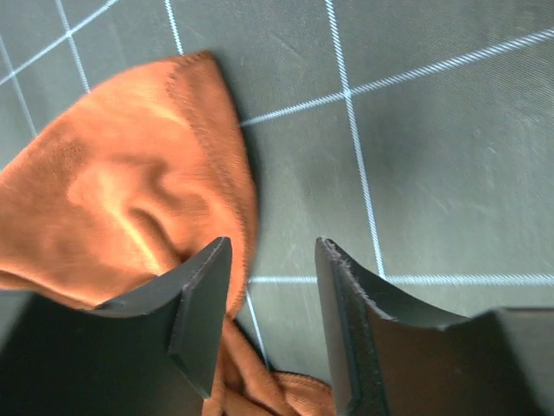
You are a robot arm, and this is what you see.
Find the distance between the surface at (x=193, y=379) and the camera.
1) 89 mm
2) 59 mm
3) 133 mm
1
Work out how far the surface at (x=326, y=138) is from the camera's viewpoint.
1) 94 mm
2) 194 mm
2
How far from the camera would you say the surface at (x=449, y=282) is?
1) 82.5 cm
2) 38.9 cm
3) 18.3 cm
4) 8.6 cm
3
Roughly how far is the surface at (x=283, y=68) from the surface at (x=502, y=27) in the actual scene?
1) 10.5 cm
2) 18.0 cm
1
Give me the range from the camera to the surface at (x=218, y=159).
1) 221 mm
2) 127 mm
1
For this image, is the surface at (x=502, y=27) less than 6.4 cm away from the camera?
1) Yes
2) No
2
